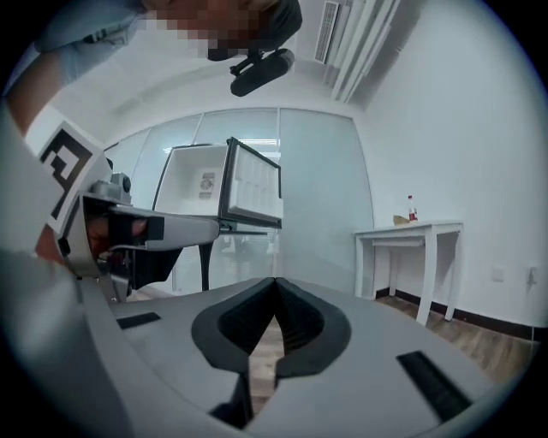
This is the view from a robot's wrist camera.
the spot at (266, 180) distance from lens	79.8 centimeters.
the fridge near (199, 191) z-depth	80.3 centimeters.
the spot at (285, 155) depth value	135.9 centimeters.
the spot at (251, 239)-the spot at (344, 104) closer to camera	The spot at (251, 239).
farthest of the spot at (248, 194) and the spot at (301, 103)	The spot at (301, 103).
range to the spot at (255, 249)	117.6 centimeters.
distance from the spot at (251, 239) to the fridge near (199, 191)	62.7 centimeters.
